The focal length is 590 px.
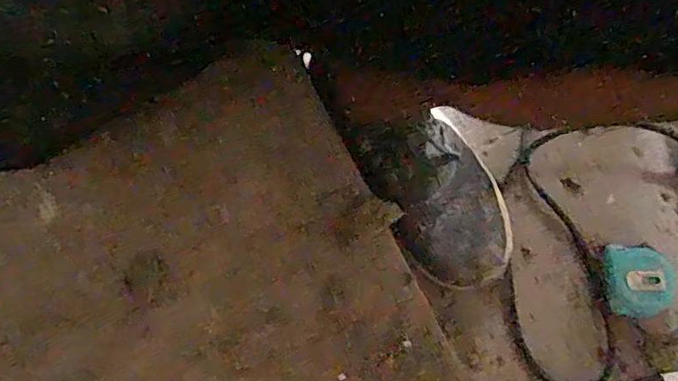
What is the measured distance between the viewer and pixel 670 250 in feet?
1.87

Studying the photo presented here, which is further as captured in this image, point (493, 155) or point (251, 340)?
point (493, 155)

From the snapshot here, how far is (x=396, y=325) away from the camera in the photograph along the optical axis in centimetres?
48.5

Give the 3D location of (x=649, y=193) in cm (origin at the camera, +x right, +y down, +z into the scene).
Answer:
(32.3, 0.4, 58.4)

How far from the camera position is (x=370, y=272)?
50.0cm

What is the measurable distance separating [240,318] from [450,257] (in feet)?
0.66

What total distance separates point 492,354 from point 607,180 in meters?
0.22

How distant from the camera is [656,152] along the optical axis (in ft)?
1.95

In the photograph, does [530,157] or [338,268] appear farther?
[530,157]

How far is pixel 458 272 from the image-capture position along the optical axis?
1.819ft

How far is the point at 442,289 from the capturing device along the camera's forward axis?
1.819 ft

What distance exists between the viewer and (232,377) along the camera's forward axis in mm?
493

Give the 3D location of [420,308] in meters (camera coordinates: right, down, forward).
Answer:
(0.070, 0.099, 0.487)

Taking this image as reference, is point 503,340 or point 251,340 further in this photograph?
point 503,340

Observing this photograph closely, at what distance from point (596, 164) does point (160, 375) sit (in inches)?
18.12

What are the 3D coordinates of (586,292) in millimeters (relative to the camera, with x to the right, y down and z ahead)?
(244, 101, 558)

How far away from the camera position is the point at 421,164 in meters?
0.55

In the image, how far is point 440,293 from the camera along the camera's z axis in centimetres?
55.4

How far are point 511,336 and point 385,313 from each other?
15.0 centimetres

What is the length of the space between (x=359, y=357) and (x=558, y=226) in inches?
9.76

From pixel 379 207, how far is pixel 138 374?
0.24 metres
